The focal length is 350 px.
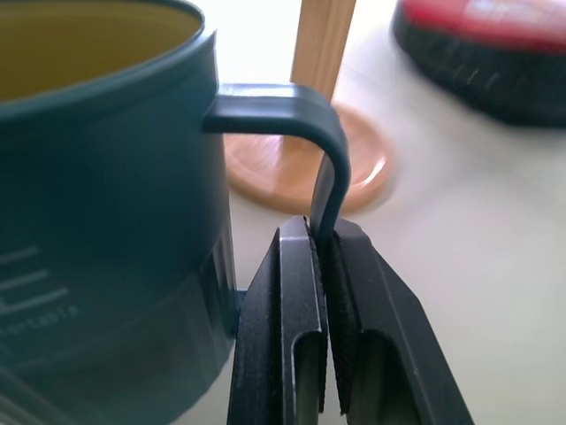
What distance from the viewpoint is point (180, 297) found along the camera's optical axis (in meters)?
0.075

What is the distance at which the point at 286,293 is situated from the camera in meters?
0.064

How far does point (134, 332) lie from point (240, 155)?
0.164m

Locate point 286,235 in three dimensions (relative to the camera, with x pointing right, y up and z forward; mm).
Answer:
(2, -5, 80)

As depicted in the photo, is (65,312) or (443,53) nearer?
(65,312)

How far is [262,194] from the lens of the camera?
203mm

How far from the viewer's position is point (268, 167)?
0.219 m

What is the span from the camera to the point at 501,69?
10.99 inches

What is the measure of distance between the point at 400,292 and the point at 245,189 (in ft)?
0.494

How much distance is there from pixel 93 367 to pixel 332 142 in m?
0.067

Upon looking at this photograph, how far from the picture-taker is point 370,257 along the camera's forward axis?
70 mm

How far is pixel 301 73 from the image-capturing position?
20.0 cm

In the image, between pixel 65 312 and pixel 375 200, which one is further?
pixel 375 200

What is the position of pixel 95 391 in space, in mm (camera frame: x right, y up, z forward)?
(-41, -40, 78)

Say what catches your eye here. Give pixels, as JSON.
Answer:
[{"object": "mug", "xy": [106, 212]}]

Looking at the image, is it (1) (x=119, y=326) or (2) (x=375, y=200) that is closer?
(1) (x=119, y=326)

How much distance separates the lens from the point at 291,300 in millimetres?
62

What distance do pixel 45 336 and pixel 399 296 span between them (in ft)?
0.212
